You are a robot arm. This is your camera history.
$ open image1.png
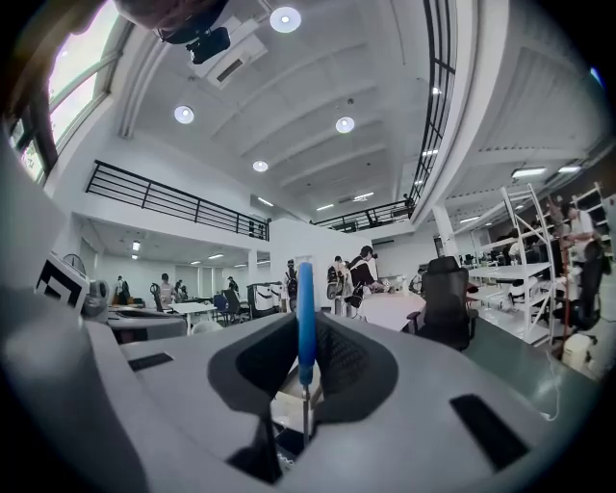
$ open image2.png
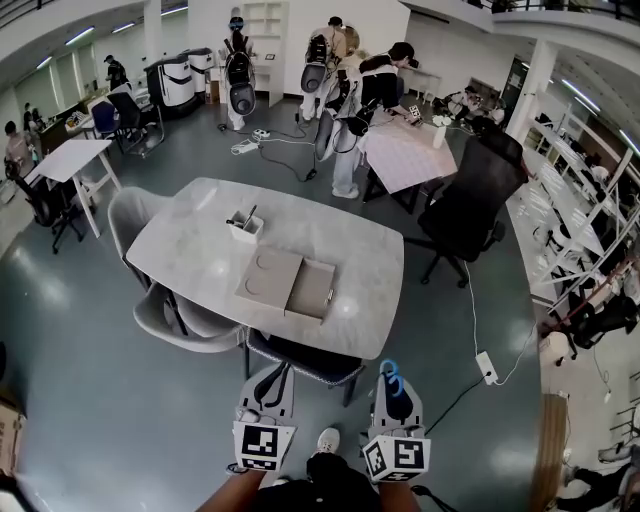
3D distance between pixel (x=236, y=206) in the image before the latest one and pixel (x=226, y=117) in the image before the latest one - 308 centimeters
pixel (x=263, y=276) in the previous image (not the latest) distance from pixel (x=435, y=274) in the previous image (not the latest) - 741 centimeters
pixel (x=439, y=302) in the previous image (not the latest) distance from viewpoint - 111 centimeters
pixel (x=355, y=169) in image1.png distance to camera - 606 centimeters
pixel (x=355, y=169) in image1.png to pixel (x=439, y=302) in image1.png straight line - 637 centimeters
